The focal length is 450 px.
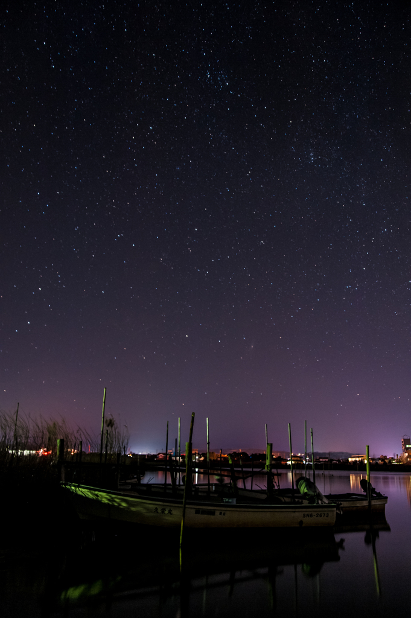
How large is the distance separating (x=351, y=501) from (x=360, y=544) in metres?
6.37

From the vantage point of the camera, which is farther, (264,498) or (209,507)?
(264,498)

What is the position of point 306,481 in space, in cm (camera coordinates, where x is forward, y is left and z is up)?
(2172, -490, -838)

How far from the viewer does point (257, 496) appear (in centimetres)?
2327

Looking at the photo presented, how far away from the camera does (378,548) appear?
17516 mm

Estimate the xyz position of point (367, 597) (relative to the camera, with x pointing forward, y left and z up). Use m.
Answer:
(11.34, -4.10, -7.31)

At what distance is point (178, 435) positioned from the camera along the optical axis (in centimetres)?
4178

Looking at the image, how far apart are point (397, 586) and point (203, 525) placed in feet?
23.6

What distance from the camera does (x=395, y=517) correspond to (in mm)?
26203

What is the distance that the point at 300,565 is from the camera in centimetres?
1439

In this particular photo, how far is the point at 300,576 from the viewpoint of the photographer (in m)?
13.1

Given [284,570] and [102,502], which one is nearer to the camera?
[284,570]

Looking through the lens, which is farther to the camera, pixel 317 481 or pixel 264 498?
pixel 317 481

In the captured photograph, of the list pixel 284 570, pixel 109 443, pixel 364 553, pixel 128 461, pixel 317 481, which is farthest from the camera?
pixel 317 481

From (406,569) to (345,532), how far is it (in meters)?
6.93

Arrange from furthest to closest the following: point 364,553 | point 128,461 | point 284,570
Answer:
1. point 128,461
2. point 364,553
3. point 284,570

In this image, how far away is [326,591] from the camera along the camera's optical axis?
38.6 feet

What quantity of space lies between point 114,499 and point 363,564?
8.99 m

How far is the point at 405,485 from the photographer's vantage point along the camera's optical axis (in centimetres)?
5894

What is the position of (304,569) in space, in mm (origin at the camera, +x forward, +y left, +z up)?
(13984, -3099, -8153)

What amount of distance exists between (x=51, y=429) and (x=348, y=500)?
17243 millimetres

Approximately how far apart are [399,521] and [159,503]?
15293 mm

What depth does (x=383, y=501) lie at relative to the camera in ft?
85.7
